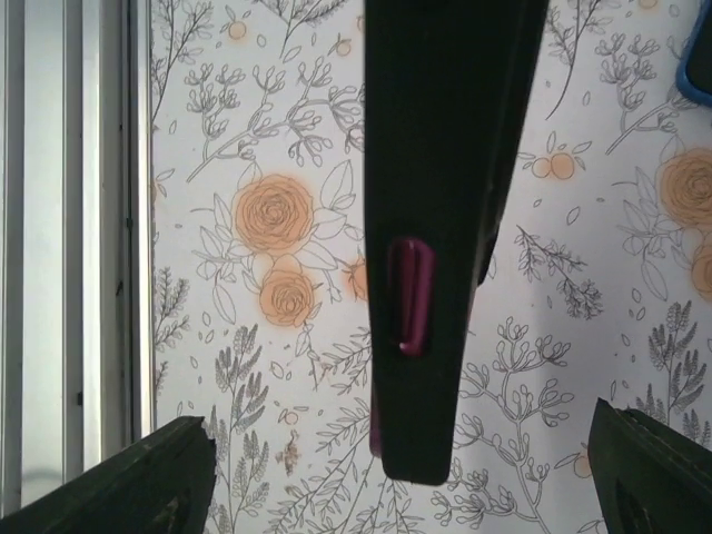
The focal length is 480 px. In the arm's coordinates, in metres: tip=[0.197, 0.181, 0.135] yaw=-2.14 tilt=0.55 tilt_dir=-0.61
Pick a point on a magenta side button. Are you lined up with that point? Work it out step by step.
Magenta side button: pixel (412, 256)
Going straight down, the gripper lands at: (412, 441)
Gap right in the picture ≈ -0.001 m
Gap up in the picture ≈ 0.031 m
Picture right, in the arm's axes = (cos(yaw), sin(yaw)) = (cos(-2.14), sin(-2.14)) = (-0.539, -0.842)
Picture up, in the arm's axes = (-sin(yaw), cos(yaw)) = (0.842, -0.539)
Move = gap right × picture right + gap up × picture up = -0.001 × (-0.539, -0.842) + 0.031 × (0.842, -0.539) = (0.027, -0.016) m
Goal = tip + move = (0.197, 0.181) + (0.027, -0.016) = (0.224, 0.165) m
Length of the move = √(0.027² + (-0.016)²) = 0.031 m
Lined up (within 0.02 m)? 0.031 ≥ 0.02, so no
